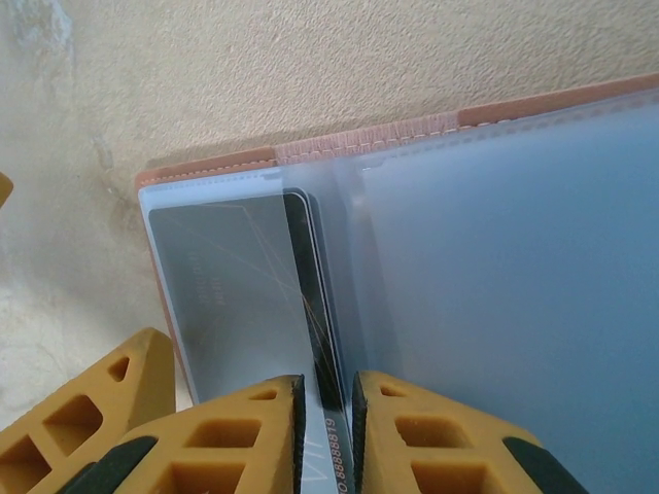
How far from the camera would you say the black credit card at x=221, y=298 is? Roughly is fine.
approximately 108 mm

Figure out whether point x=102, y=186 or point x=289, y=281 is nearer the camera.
point x=289, y=281

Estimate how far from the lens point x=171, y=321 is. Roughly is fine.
approximately 124 mm

